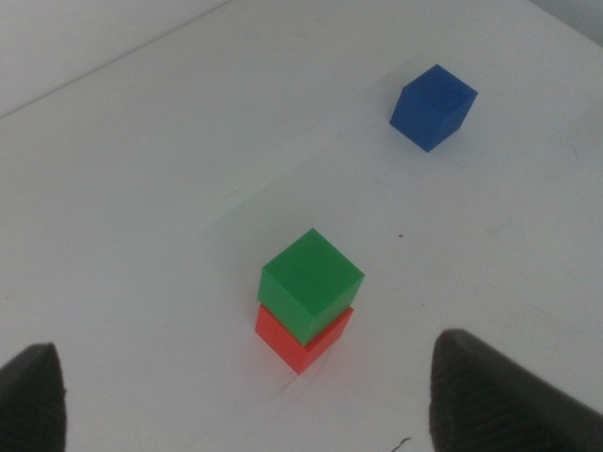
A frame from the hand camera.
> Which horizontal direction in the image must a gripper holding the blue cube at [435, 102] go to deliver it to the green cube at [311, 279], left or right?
Left.
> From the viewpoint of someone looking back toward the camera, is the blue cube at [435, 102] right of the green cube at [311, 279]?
No.
